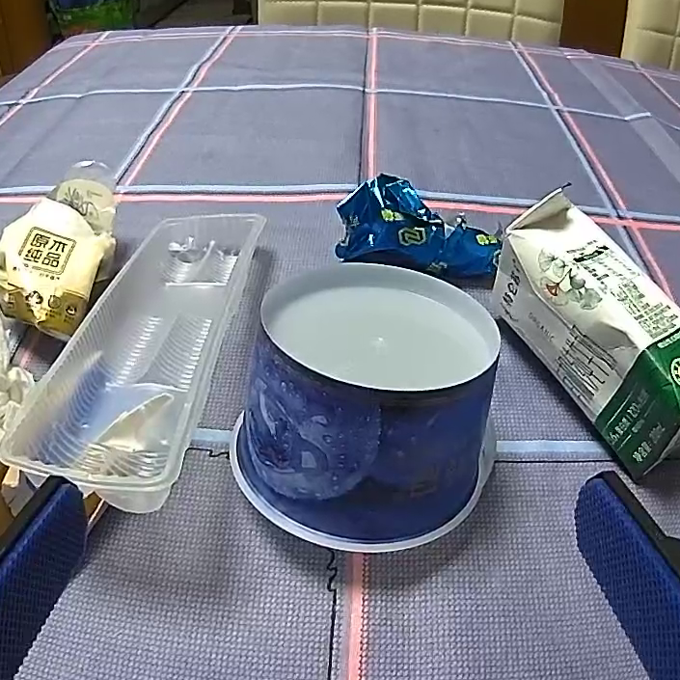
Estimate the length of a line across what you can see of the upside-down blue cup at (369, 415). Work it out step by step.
Actual size ≈ 8.7 cm
Endpoints: (342, 549), (400, 268)
Apparent size = sqrt((400 - 342)^2 + (549 - 268)^2) = 287 px
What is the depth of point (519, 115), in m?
0.431
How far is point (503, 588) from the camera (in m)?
0.169
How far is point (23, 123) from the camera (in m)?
0.421
